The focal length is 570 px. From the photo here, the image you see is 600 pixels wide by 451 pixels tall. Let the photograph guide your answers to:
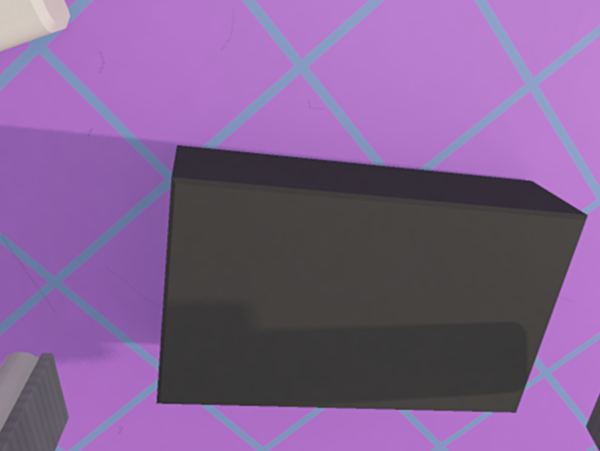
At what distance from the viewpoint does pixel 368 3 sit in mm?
111

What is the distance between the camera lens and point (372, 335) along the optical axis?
0.11 meters

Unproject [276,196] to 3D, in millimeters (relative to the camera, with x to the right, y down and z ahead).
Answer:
(-4, -5, 100)

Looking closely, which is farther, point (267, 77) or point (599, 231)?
point (599, 231)

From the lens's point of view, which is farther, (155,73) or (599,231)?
(599,231)

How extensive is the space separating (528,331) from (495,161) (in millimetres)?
37

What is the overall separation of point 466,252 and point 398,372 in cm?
2.9

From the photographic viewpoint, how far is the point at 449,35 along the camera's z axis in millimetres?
116

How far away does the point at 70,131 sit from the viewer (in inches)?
4.39

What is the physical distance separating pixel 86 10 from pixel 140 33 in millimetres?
10

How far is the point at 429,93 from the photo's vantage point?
120mm

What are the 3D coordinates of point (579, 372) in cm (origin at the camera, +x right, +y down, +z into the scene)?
(7.6, 4.0, 15.7)

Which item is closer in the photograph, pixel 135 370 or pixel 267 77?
pixel 267 77

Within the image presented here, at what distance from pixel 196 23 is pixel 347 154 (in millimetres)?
40

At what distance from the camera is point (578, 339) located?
0.15 m

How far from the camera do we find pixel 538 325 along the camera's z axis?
0.12 m

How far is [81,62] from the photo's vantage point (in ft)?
0.35

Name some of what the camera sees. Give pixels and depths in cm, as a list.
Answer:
- box [355,283]: 10.9 cm
